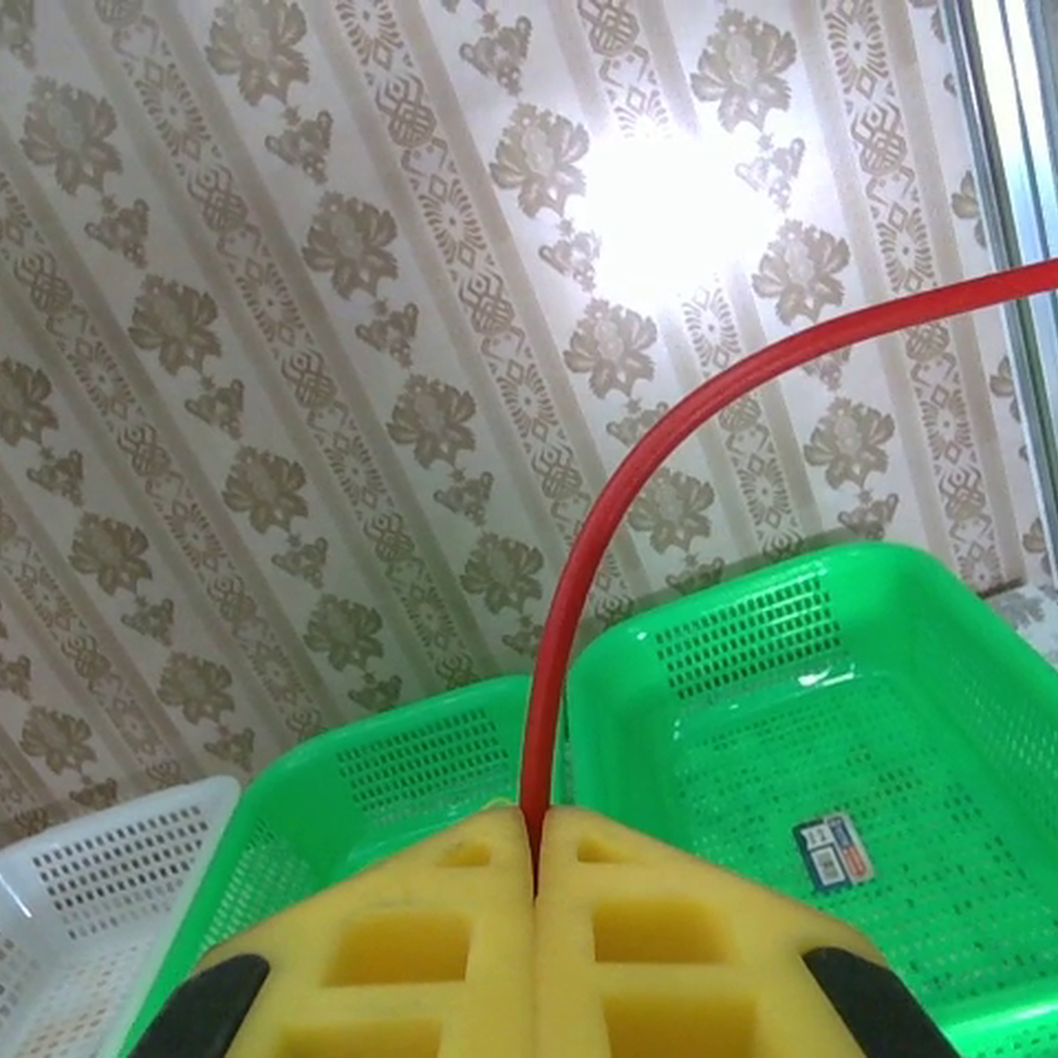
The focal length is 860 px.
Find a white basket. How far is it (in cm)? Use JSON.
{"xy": [34, 964], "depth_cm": 69.5}
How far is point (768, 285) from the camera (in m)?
0.601
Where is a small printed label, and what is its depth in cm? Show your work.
Position in the image: (832, 847)
Endpoints: (807, 864), (860, 842)
Size in pixels = sqrt((860 - 807)^2 + (864 - 842)^2) = 57 px
Physical size: about 3.4 cm
Distance = focal length * physical size / size in pixels = 860 * 3.4 / 57 = 51.3 cm
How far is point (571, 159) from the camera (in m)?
0.571
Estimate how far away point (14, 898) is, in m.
0.705
